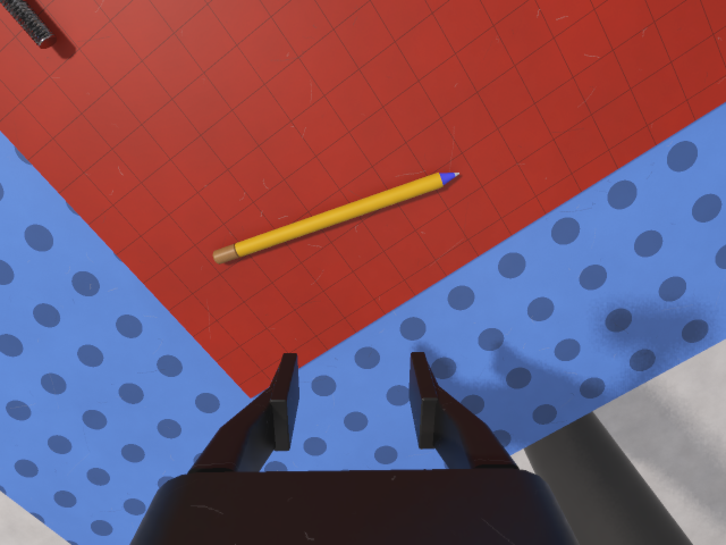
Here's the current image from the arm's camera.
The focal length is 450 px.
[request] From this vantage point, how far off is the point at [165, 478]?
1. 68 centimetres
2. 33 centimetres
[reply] 2
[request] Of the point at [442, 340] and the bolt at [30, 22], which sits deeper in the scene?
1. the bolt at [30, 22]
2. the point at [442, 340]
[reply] 2
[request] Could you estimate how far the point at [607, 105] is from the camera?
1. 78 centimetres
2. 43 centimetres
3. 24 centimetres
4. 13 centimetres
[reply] 3
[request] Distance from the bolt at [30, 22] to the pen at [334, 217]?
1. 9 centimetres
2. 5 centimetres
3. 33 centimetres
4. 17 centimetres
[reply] 4
